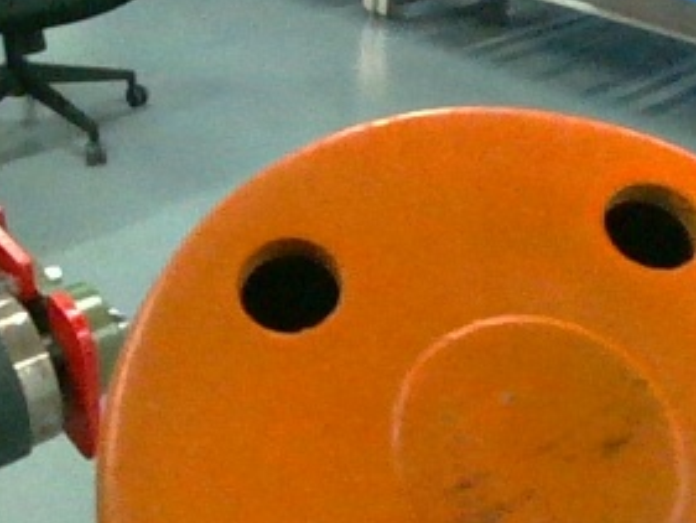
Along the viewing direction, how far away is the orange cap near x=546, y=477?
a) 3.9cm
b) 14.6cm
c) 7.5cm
c

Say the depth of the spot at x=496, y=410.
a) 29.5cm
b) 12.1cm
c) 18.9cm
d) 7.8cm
d

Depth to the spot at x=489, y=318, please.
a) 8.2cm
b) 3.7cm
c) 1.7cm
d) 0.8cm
a

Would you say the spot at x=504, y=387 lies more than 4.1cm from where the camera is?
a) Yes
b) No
a

